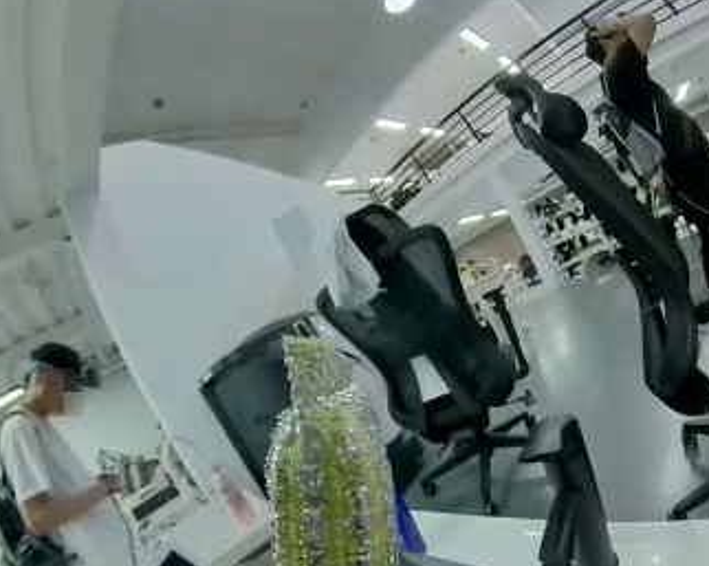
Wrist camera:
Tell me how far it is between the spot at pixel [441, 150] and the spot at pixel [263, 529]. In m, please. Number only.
6.63
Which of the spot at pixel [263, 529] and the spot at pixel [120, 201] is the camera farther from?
spot at pixel [120, 201]
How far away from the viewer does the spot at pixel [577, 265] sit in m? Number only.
4.83
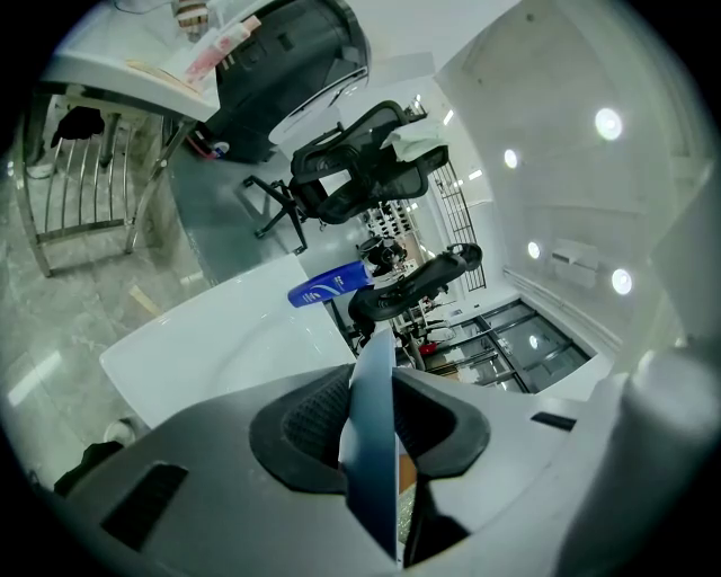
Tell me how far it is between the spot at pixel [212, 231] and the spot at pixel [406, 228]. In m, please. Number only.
5.84
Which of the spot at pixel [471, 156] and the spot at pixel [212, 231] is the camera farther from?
spot at pixel [471, 156]
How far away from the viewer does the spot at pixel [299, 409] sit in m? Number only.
0.06
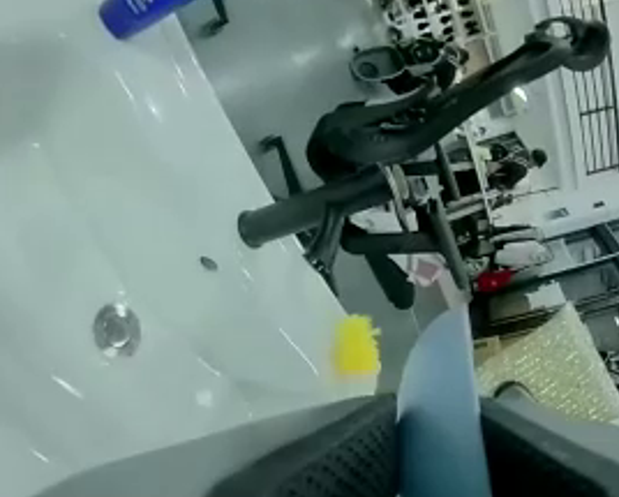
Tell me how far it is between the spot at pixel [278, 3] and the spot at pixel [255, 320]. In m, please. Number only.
1.90
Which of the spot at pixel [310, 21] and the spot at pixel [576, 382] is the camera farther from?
spot at pixel [310, 21]
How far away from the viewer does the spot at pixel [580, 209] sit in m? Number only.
4.64
